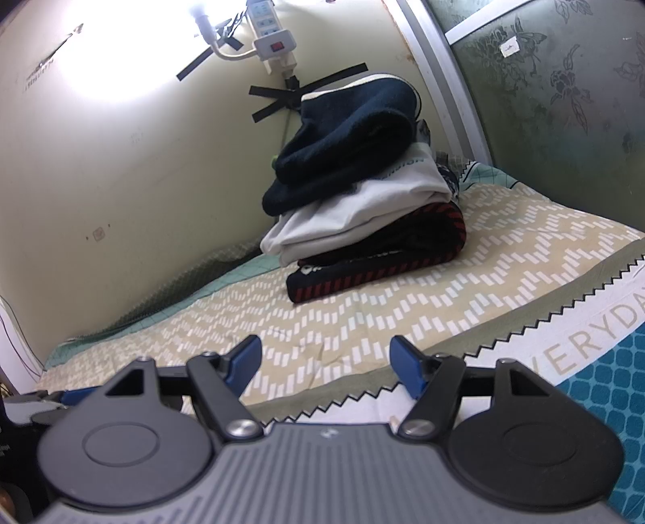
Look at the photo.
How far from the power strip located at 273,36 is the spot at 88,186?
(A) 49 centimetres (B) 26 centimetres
(A) 49 centimetres

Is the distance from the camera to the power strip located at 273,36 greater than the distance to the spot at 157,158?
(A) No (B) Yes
(A) No

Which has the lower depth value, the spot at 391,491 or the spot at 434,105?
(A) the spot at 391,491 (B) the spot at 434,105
(A) the spot at 391,491

